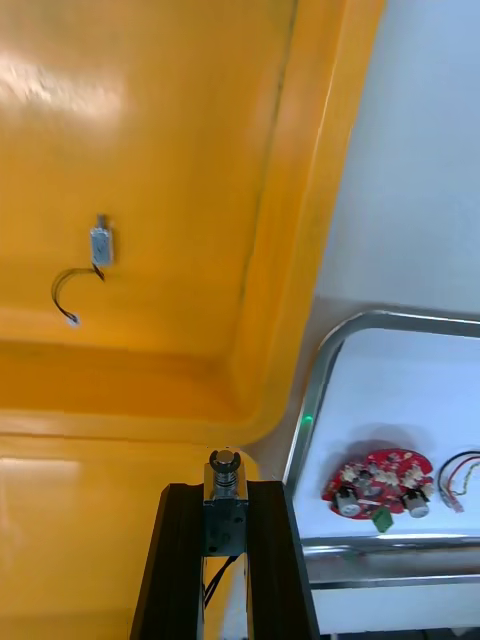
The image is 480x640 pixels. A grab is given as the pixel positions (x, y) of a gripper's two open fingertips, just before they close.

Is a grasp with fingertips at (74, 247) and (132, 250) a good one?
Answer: Yes

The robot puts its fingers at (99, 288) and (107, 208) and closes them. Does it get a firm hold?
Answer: Yes

